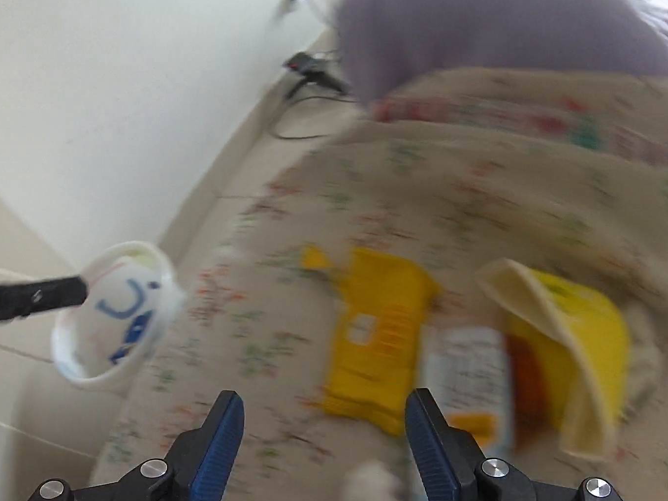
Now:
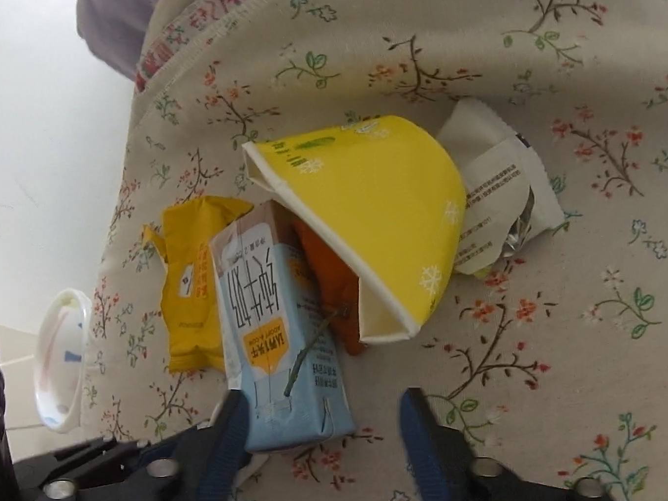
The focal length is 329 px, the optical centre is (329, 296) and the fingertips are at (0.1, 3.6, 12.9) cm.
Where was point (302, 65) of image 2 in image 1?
[563, 219]
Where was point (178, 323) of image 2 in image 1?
[343, 366]
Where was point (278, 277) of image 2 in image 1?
[503, 382]
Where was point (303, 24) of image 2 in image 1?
[583, 193]
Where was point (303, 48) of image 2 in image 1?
[571, 208]
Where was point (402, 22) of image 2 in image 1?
[643, 237]
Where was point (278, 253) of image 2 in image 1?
[508, 363]
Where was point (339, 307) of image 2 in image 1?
[527, 417]
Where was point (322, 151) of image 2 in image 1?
[576, 308]
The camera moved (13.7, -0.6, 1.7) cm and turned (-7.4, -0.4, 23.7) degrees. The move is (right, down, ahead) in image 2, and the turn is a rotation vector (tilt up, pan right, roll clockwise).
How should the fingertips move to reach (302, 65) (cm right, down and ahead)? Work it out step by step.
Same point in image 1: (563, 219)
Lens distortion: too large to triangulate
Depth by eye ≈ 14.8 cm
Right of the camera ≈ -1.5 cm
Down from the camera ≈ -12.7 cm
Offset = (right, down, depth) - fingertips = (-1.5, -12.7, 14.8) - (0.1, 3.6, 12.9) = (-1.6, -16.3, 1.9) cm
Is that point where the fingertips would close? no
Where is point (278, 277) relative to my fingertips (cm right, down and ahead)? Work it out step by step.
Same point in image 1: (503, 382)
Lens distortion: too large to triangulate
Depth by eye ≈ 15.8 cm
Right of the camera = (x - centre x) * depth / focal length = (278 - 329) * 15.8 / 329 = -2.4 cm
Down from the camera = (y - centre y) * depth / focal length = (277 - 296) * 15.8 / 329 = -0.9 cm
Offset = (right, down, depth) - fingertips = (-2.4, -0.9, 15.8) - (0.1, 3.6, 12.9) = (-2.5, -4.5, 2.9) cm
Is that point where the fingertips would close? no
